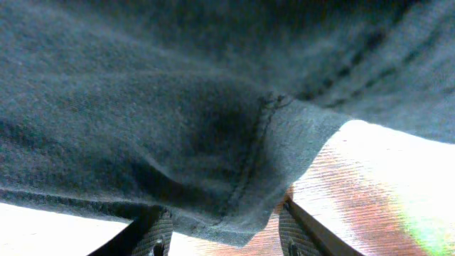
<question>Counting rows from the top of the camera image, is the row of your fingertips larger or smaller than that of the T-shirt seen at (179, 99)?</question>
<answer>larger</answer>
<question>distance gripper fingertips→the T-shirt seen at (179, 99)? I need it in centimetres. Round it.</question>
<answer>5 centimetres</answer>
